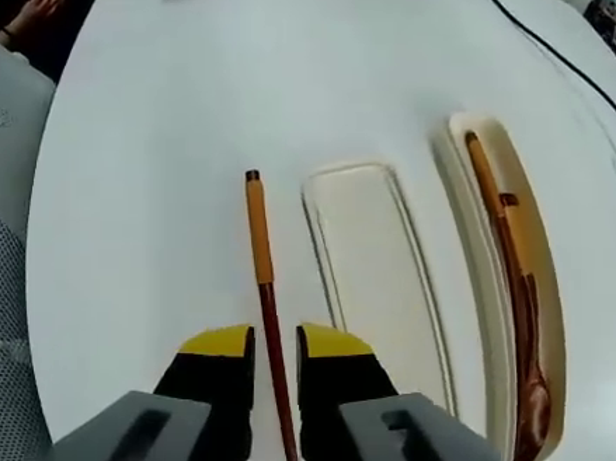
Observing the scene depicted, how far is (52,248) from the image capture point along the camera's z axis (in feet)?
0.442

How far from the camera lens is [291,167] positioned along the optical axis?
0.163 metres

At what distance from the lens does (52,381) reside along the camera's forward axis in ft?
0.362

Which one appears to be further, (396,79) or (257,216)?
(396,79)

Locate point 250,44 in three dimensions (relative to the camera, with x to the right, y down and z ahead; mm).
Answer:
(-41, -144, 194)

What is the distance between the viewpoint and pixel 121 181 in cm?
15.3

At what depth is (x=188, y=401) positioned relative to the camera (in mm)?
64

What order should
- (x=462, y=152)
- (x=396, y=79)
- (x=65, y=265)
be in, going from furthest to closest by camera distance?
(x=396, y=79), (x=462, y=152), (x=65, y=265)

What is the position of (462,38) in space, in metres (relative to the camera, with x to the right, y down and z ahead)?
(0.165, -0.184, 0.223)

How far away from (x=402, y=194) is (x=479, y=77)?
15.4 centimetres

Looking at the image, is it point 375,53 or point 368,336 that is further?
point 375,53

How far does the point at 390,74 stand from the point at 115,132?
0.203m

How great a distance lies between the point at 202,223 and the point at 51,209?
0.113 meters

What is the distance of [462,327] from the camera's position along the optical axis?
14.3cm

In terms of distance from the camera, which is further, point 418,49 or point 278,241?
point 418,49

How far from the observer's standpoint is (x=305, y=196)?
0.158 meters

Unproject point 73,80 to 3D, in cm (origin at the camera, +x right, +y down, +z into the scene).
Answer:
(-20.6, -12.9, 17.7)

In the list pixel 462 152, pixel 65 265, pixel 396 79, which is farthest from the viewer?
pixel 396 79

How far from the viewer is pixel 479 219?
0.154 meters

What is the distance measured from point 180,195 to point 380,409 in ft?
0.466

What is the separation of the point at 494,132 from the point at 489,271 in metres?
0.092

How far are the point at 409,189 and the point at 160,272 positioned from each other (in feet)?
0.472

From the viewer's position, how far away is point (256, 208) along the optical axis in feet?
0.493
